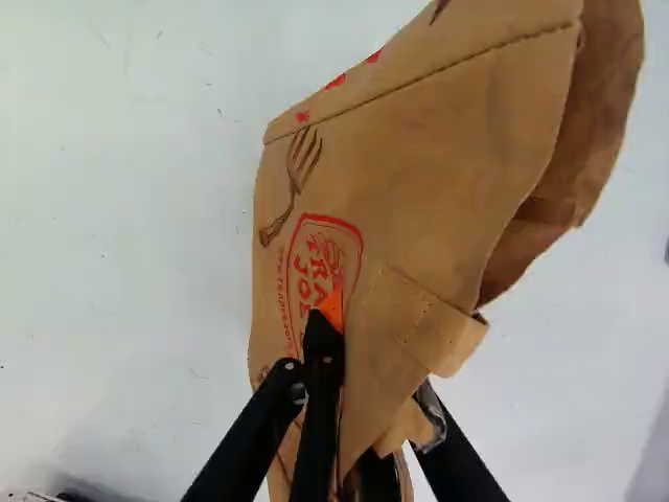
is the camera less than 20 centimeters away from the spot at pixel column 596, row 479 No.
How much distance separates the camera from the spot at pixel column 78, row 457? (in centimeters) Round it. 42 centimeters.
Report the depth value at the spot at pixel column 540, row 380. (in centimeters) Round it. 48 centimeters.
